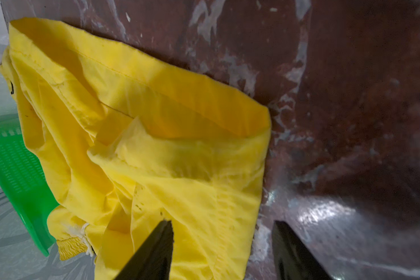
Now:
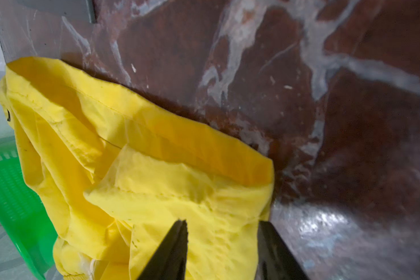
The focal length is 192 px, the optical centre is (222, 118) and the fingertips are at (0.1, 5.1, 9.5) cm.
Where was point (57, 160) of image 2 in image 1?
[58, 122]
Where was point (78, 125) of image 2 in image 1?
[80, 87]
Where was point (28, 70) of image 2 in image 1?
[30, 29]
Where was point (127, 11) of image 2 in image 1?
out of view
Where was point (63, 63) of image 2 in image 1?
[65, 24]
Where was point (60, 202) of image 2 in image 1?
[60, 167]
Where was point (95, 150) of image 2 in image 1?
[96, 113]
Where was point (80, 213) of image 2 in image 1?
[80, 177]
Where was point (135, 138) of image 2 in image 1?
[135, 99]
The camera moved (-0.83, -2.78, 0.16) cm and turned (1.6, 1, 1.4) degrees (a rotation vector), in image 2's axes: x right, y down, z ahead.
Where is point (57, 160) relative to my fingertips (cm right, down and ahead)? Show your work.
In image 1: (58, 122)
Lens distortion: small, but non-square pixels can throw off triangulation
Depth ≈ 20.2 cm
Right of the camera ≈ -17.4 cm
Down from the camera ≈ 4.1 cm
From the fingertips = (right, down, depth) − fingertips = (-17.4, 4.1, 20.2) − (0.1, 5.1, 9.5) = (-17.5, -1.0, 10.7) cm
Between the fingers? no
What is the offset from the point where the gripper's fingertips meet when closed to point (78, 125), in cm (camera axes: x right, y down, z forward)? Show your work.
In image 1: (80, 87)
Lens distortion: small, but non-square pixels can throw off triangulation
Depth ≈ 18.0 cm
Right of the camera ≈ -13.5 cm
Down from the camera ≈ 0.5 cm
From the fingertips = (right, down, depth) − fingertips = (-13.5, 0.5, 18.0) − (0.1, 5.1, 9.5) = (-13.6, -4.6, 8.5) cm
Between the fingers? no
